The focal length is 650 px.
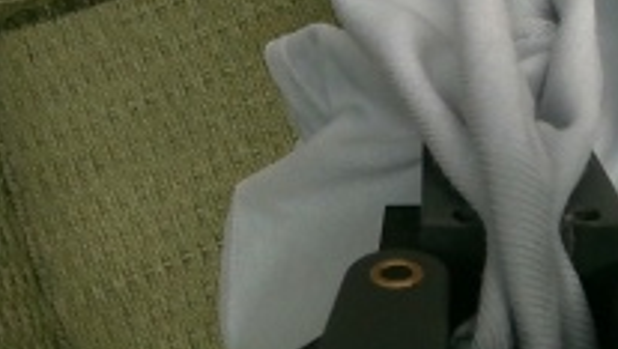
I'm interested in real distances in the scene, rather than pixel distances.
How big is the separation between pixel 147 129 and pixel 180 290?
0.335ft

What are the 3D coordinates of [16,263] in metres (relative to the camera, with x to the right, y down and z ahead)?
(-0.166, 0.051, 0.419)

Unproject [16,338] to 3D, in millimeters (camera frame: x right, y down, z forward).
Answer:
(-155, 89, 394)

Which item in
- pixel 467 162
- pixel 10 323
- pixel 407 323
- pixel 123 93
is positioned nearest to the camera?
pixel 407 323

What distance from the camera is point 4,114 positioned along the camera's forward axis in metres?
0.45

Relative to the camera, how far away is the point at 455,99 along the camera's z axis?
93 millimetres

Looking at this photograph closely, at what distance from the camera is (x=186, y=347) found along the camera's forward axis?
421 millimetres

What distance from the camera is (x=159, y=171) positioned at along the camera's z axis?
0.43 metres

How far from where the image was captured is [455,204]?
87 millimetres

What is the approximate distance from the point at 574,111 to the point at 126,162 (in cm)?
37.1

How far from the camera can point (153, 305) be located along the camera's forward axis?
1.398 ft

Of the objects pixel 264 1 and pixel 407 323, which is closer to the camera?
pixel 407 323

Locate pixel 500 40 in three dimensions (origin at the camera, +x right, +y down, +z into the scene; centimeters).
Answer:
(2.7, -1.9, 8.8)

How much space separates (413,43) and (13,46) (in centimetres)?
40.5

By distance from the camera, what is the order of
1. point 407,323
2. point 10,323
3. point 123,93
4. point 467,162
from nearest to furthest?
point 407,323, point 467,162, point 10,323, point 123,93

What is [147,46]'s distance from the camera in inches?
17.01

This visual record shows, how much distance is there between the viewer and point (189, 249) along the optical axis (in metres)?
0.42

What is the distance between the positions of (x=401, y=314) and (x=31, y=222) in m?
0.41

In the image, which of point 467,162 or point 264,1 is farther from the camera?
point 264,1

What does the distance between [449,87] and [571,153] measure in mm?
20

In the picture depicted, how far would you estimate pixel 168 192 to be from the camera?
427mm

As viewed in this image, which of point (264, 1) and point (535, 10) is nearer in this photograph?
point (535, 10)
